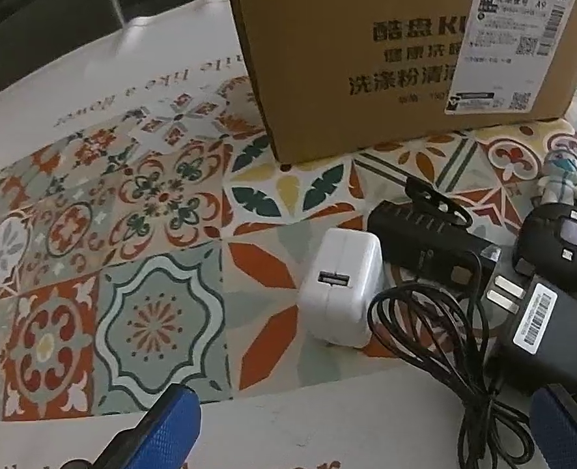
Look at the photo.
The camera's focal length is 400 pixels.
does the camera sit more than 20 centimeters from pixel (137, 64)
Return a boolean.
True
